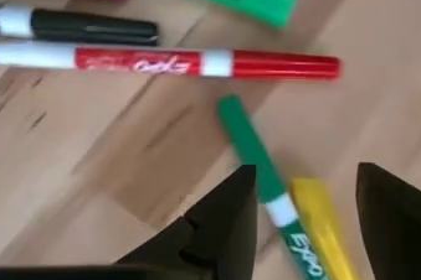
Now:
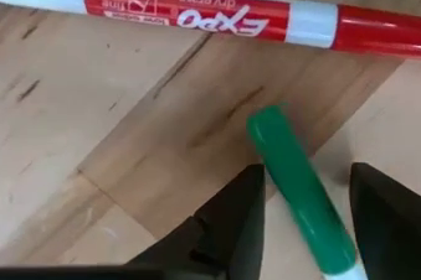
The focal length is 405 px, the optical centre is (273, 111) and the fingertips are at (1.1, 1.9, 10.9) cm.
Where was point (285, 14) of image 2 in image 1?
[200, 58]
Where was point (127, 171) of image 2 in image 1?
[106, 168]
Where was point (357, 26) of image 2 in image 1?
[244, 62]
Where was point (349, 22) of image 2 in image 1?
[240, 60]
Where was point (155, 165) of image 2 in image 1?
[126, 161]
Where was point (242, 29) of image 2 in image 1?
[175, 69]
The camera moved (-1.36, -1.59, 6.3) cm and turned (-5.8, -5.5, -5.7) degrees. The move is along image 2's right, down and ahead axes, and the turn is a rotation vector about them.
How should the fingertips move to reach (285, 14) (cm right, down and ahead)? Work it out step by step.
In image 1: (200, 58)
Lens distortion: small
Corrected for the turn = (200, 58) rotated by (5.8, 5.5, 5.7) degrees = (246, 11)
Disparity in x = 246 - 285 = -39 px
Pixels from centre = 246 - 273 = -27 px
Depth = (focal length * move right - pixels from centre * move ahead) / disparity = (405 * (-1.36) - (-27) * 6.3) / (-39) = (-550.8 - (-170.1)) / (-39) = -380.7 / (-39) = 9.8 cm
Right of the camera = (x - centre x) * depth / focal length = (285 - 273) * 9.8 / 405 = 0.3 cm
Down from the camera = (y - centre y) * depth / focal length = (14 - 111) * 9.8 / 405 = -2.3 cm
Offset = (right, down, depth) - fingertips = (0.3, -2.3, 9.8) - (1.1, 1.9, 10.9) = (-0.8, -4.2, -1.1) cm
Between the fingers? no
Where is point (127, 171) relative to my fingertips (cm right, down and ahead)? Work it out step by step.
In image 1: (106, 168)
Lens distortion: small
Corrected for the turn = (106, 168) rotated by (5.8, 5.5, 5.7) degrees = (148, 111)
Disparity in y = 111 - 171 = -60 px
Pixels from centre = 111 - 111 = 0 px
Depth = (focal length * move down - pixels from centre * move ahead) / disparity = (405 * (-1.59) - 0 * 6.3) / (-60) = (-643.95 - 0) / (-60) = -643.95 / (-60) = 10.7 cm
Right of the camera = (x - centre x) * depth / focal length = (127 - 273) * 10.7 / 405 = -3.9 cm
Down from the camera = (y - centre y) * depth / focal length = (171 - 111) * 10.7 / 405 = 1.6 cm
Offset = (right, down, depth) - fingertips = (-3.9, 1.6, 10.7) - (1.1, 1.9, 10.9) = (-5.0, -0.3, -0.2) cm
Between the fingers? maybe
